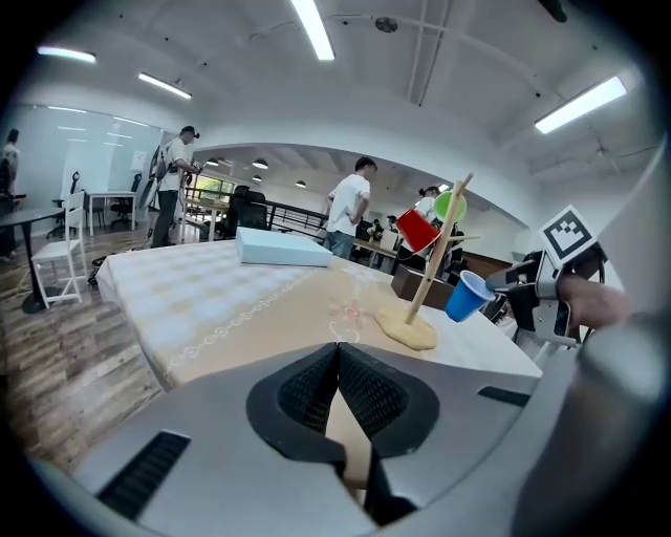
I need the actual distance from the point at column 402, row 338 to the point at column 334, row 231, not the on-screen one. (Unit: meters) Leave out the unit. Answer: 1.508
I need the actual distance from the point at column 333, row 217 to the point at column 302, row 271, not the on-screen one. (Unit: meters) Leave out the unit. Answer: 1.297
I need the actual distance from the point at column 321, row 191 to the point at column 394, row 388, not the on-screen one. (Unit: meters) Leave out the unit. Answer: 5.133
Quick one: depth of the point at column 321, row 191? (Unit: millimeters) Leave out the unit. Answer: 4595
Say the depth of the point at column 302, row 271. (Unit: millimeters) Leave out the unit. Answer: 503
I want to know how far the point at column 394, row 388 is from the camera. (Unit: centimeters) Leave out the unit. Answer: 5.6
